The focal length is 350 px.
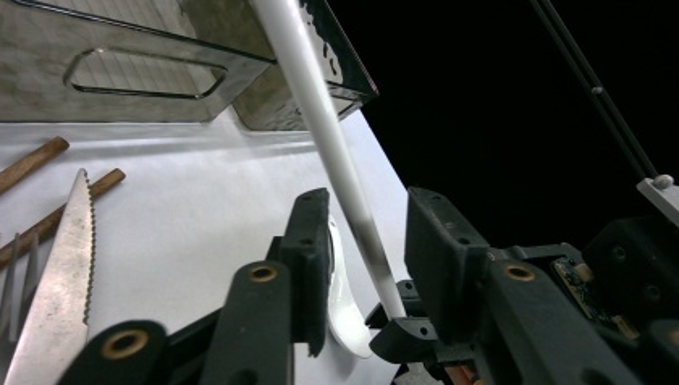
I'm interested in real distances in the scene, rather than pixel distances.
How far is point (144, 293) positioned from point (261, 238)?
0.304 ft

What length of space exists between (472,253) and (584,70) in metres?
1.061

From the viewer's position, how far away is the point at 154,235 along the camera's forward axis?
195 millimetres

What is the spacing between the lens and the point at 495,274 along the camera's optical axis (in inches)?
2.63

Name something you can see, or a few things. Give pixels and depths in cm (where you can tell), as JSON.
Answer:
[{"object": "white shaft", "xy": [335, 152]}, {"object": "serrated knife", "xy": [60, 264], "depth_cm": 14.1}]

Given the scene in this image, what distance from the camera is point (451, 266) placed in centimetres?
7.3

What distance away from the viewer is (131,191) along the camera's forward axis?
0.646ft

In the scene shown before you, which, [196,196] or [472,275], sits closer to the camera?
[472,275]

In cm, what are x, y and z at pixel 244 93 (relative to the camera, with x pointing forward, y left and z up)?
(28.9, 7.8, 8.2)

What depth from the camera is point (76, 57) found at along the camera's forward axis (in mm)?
147

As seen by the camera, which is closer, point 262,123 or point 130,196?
point 130,196

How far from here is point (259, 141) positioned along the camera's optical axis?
1.018 ft

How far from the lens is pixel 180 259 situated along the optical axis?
0.201m

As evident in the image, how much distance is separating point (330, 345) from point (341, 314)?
0.077 feet

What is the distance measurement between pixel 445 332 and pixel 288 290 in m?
0.039

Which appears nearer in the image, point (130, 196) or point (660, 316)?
point (660, 316)

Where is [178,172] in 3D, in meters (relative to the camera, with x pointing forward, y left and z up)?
(0.228, 0.105, 0.013)

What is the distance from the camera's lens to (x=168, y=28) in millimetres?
284
